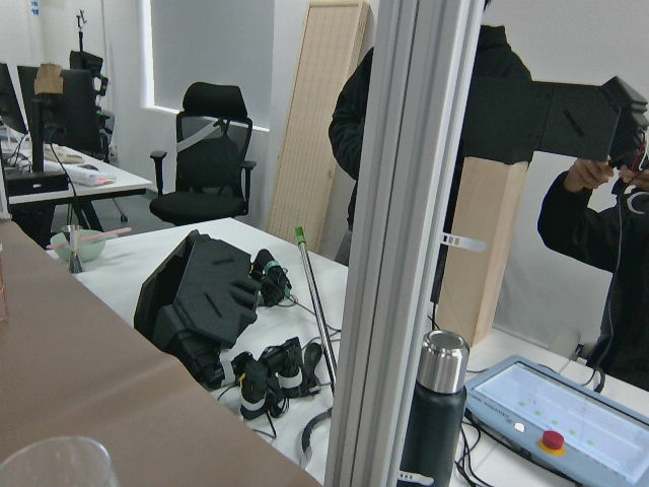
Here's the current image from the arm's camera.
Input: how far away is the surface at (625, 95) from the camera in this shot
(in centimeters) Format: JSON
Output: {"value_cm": 74.2}
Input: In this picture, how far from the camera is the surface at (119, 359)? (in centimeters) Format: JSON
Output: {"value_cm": 69.3}
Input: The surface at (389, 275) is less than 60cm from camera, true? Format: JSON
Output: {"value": true}
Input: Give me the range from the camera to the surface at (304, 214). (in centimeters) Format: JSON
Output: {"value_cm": 274.3}
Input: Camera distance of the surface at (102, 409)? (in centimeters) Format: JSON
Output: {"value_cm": 59.3}
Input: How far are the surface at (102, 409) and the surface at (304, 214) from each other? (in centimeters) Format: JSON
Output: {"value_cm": 218.8}
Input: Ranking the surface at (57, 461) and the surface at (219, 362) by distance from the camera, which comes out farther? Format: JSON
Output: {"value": "surface at (219, 362)"}
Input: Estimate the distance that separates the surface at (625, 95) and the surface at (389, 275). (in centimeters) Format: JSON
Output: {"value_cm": 63.5}
